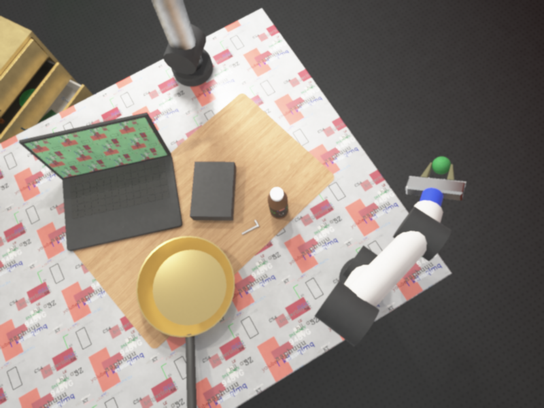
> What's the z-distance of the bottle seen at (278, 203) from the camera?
around 97.7 cm
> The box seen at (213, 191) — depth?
around 107.7 cm
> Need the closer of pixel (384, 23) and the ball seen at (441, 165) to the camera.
the ball seen at (441, 165)
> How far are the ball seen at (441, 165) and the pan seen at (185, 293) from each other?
around 69.5 cm
